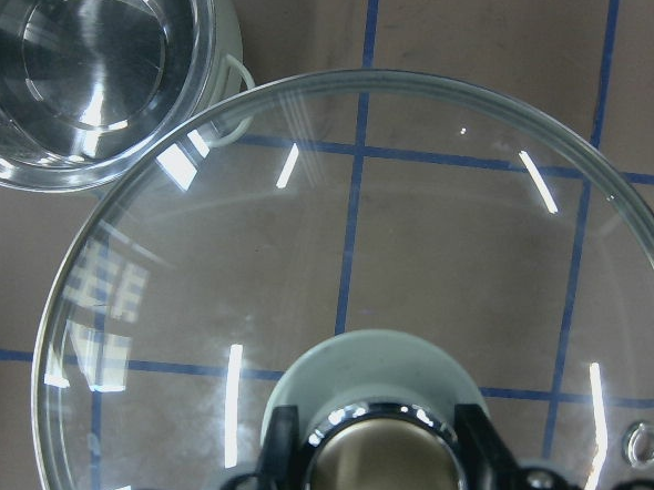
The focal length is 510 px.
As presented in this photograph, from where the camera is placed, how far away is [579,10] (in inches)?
19.25

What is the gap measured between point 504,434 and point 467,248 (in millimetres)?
204

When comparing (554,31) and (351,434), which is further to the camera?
(554,31)

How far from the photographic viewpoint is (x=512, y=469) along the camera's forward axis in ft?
0.378

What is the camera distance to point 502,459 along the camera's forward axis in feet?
0.395

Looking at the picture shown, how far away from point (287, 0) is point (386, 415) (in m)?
0.452

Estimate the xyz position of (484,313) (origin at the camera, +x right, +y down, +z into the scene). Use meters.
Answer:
(0.159, 0.069, 0.511)

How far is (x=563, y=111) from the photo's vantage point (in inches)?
19.80

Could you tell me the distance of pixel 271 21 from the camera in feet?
1.595

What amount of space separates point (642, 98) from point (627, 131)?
0.035 metres

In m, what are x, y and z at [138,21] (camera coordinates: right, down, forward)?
(-0.163, -0.193, 0.445)

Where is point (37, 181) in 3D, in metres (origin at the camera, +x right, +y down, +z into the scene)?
(-0.209, -0.046, 0.374)

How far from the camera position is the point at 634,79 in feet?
1.634

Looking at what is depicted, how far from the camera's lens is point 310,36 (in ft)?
1.604

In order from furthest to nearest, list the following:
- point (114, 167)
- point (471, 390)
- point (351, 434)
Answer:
point (114, 167) > point (471, 390) > point (351, 434)

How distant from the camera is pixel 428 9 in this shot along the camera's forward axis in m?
0.487

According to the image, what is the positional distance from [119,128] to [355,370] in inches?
15.25

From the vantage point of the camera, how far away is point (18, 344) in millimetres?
524

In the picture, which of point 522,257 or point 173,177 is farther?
point 522,257

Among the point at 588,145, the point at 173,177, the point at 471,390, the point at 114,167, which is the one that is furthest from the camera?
the point at 114,167

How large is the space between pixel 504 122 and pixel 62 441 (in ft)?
0.668

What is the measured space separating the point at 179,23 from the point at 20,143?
0.165m
